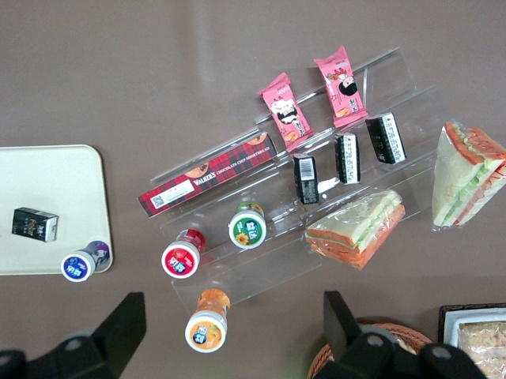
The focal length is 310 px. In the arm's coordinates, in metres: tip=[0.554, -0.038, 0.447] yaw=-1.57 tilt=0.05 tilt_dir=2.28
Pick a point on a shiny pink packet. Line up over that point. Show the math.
Shiny pink packet: at (278, 96)
Where the gripper would land: (260, 181)
Error right in the image ≈ 0.036 m
Error up in the image ≈ 0.150 m
Image right, in the arm's axes = (cos(yaw), sin(yaw)) = (cos(-1.57), sin(-1.57)) = (0.001, -1.000)
Image up, in the arm's axes = (-sin(yaw), cos(yaw)) = (1.000, 0.001)
Move = error right * image right + error up * image up = 0.036 * (0.001, -1.000) + 0.150 * (1.000, 0.001) = (0.150, -0.036) m
Target = tip + move = (0.554, -0.038) + (0.150, -0.036) = (0.704, -0.074) m
Length of the move = sqrt(0.150^2 + (-0.036)^2) = 0.154 m
Lined up to begin with (within 0.02 m)? 0.154 >= 0.02, so no
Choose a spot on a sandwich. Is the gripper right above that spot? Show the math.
Sandwich: at (470, 170)
Where the gripper would land: (260, 181)
Error right in the image ≈ 0.254 m
Error up in the image ≈ 0.037 m
Image right, in the arm's axes = (cos(yaw), sin(yaw)) = (cos(-1.57), sin(-1.57)) = (0.001, -1.000)
Image up, in the arm's axes = (-sin(yaw), cos(yaw)) = (1.000, 0.001)
Move = error right * image right + error up * image up = 0.254 * (0.001, -1.000) + 0.037 * (1.000, 0.001) = (0.037, -0.254) m
Target = tip + move = (0.554, -0.038) + (0.037, -0.254) = (0.591, -0.292) m
Length of the move = sqrt(0.037^2 + (-0.254)^2) = 0.257 m
Lined up (within 0.02 m)? 0.257 >= 0.02, so no
